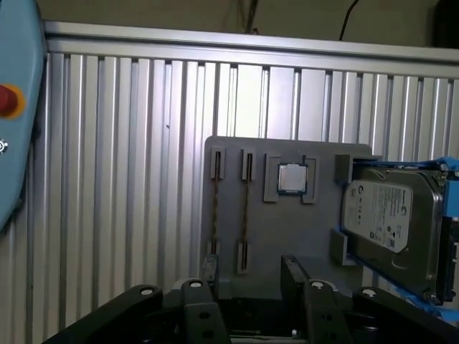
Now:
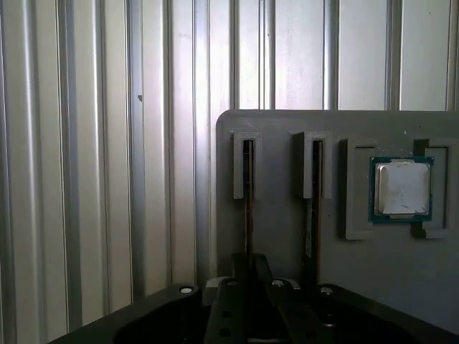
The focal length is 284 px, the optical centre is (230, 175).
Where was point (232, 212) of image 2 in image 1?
[210, 185]
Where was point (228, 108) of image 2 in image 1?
[211, 134]
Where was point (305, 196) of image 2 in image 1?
[242, 178]
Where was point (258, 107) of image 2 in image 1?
[226, 135]
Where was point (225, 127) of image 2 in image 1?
[209, 144]
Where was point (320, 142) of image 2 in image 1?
[251, 154]
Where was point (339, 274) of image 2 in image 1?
[262, 219]
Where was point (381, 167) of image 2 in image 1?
[282, 167]
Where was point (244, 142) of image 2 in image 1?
[216, 152]
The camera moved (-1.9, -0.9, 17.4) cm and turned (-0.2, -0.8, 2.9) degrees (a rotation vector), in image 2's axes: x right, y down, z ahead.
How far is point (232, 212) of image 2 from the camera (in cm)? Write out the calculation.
Match in image 1: (210, 185)
Lens distortion: small
Corrected for the turn = (210, 185) rotated by (0.2, 0.8, -2.9) degrees = (214, 185)
Disparity in y = 185 − 212 = -27 px
Pixels from centre = 185 − 175 = 10 px
Depth = (focal length × move down − pixels from centre × move ahead) ÷ disparity = (284 × (-0.9) − 10 × 17.4) ÷ (-27) = (-255.6 − 174) ÷ (-27) = -429.6 ÷ (-27) = 15.9 cm
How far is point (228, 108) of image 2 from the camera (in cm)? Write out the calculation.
Match in image 1: (211, 134)
Lens distortion: small
Corrected for the turn = (211, 134) rotated by (0.2, 0.8, -2.9) degrees = (213, 134)
Disparity in y = 134 − 108 = 26 px
Pixels from centre = 134 − 175 = -41 px
Depth = (focal length × move down − pixels from centre × move ahead) ÷ disparity = (284 × (-0.9) − (-41) × 17.4) ÷ 26 = (-255.6 − (-713.4)) ÷ 26 = 457.8 ÷ 26 = 17.6 cm
